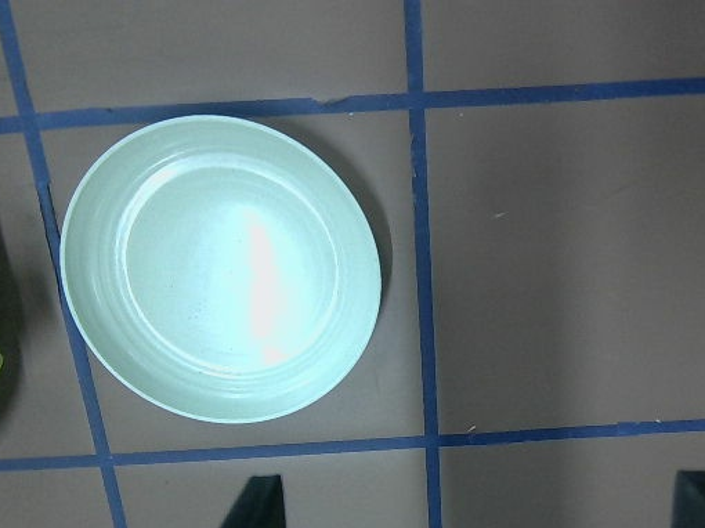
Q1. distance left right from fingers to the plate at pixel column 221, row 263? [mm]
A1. 155 mm left

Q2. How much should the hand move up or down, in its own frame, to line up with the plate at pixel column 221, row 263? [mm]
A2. 26 mm up

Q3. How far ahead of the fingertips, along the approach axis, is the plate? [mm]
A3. roughly 274 mm

